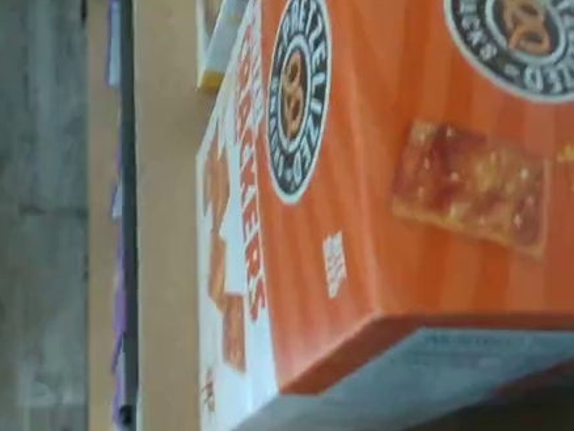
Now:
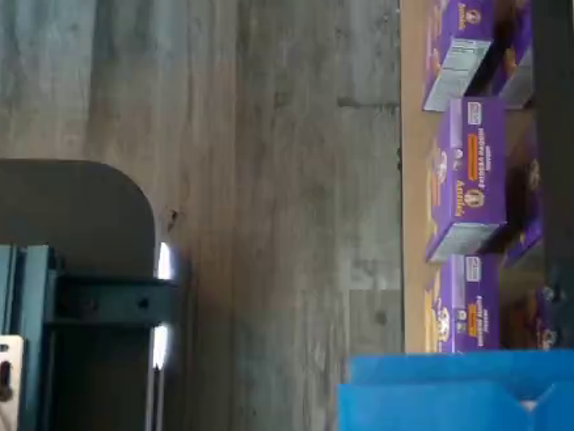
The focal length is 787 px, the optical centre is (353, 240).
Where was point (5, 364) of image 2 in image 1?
out of view
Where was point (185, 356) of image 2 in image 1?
out of view
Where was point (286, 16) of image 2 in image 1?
out of view
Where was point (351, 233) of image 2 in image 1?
[33, 347]
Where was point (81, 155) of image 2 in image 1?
out of view
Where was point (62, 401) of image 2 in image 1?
out of view
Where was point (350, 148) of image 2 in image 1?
[34, 257]
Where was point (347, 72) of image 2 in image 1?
[32, 179]
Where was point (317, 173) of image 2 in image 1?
out of view
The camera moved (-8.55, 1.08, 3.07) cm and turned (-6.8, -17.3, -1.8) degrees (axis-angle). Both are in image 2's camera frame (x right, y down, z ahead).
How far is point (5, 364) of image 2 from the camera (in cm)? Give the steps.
Same point in image 1: out of view, so can't triangulate
Estimated depth ≈ 61.0 cm
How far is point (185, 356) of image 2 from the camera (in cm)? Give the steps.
Same point in image 1: out of view, so can't triangulate
Estimated depth ≈ 100.5 cm
